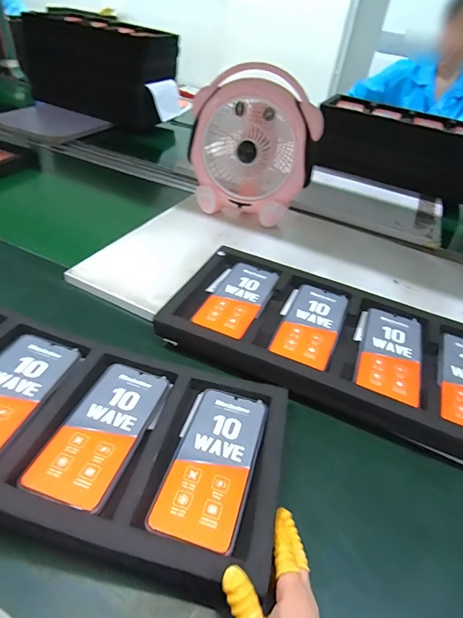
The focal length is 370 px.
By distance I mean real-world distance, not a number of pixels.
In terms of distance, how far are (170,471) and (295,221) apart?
76.0 cm

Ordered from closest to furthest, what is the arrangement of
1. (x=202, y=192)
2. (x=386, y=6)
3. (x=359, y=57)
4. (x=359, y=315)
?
(x=359, y=315) → (x=202, y=192) → (x=386, y=6) → (x=359, y=57)

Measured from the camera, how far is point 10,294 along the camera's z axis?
1.977 ft

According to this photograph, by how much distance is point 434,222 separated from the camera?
0.892 meters

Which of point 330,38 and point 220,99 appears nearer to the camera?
point 220,99

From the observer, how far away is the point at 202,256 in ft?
2.210

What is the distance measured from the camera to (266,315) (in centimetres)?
55.7

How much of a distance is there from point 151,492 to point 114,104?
1.630 metres

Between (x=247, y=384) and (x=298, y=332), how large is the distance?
109mm

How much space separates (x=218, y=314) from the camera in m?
0.531

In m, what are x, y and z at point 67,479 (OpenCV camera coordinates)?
(-0.150, 0.156, 0.339)

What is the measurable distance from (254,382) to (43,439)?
0.241 meters

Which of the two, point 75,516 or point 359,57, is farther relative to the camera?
point 359,57

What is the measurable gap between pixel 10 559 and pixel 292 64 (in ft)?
8.710

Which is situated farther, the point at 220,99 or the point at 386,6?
the point at 386,6

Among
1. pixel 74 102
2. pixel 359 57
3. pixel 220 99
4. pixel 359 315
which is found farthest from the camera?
pixel 359 57

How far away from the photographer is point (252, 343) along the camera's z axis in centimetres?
48.6

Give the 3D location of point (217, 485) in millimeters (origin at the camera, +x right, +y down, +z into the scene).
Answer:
(-13, 169, 355)

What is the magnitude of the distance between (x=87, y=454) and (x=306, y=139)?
624 mm

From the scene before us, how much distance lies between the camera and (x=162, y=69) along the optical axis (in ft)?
4.251

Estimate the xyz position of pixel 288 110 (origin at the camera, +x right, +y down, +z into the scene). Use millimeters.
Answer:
(105, -364, 681)

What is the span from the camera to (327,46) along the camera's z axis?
6.875 feet

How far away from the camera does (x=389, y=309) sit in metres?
0.572
